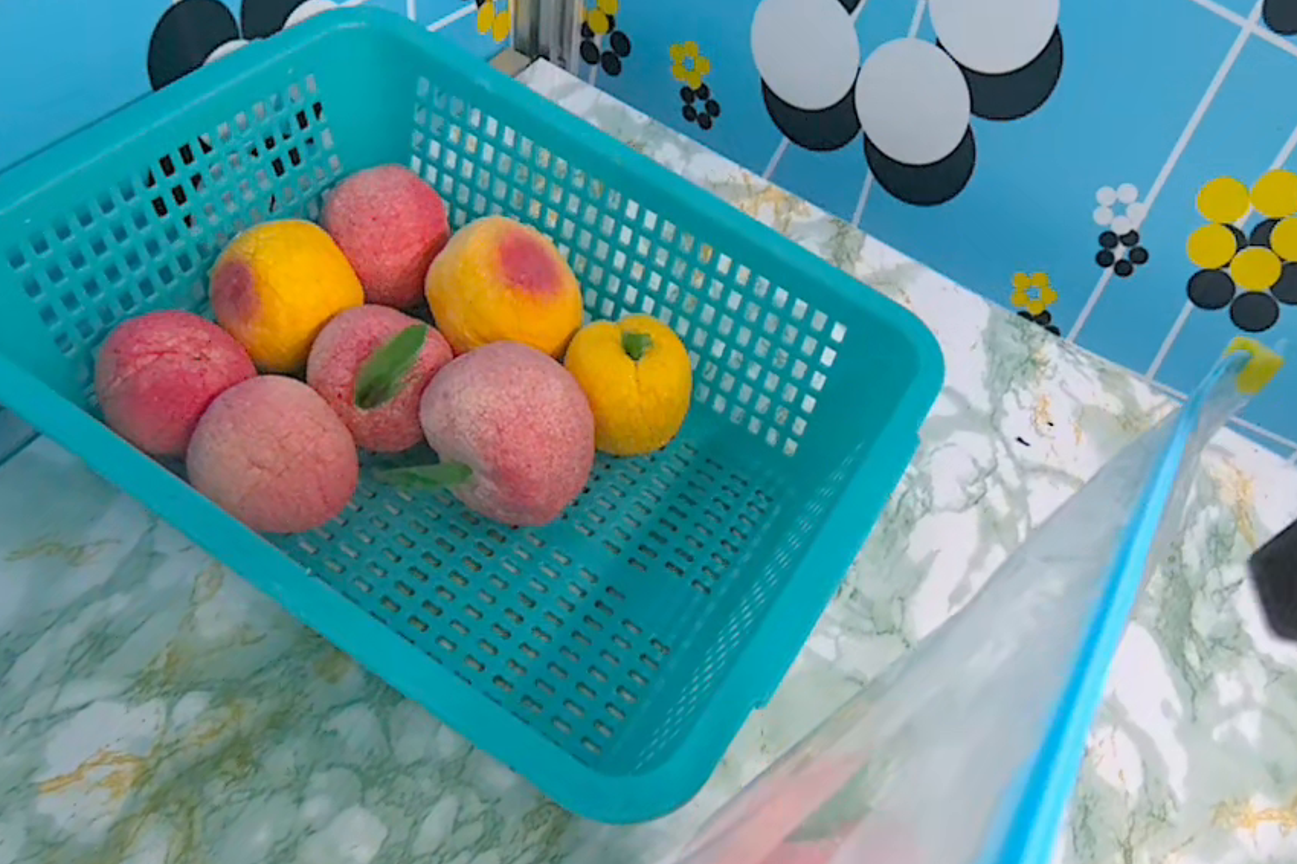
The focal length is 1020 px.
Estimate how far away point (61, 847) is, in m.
0.374
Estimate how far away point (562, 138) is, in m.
0.498
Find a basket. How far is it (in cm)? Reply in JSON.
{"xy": [597, 640], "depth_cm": 46.2}
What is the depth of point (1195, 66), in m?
0.580
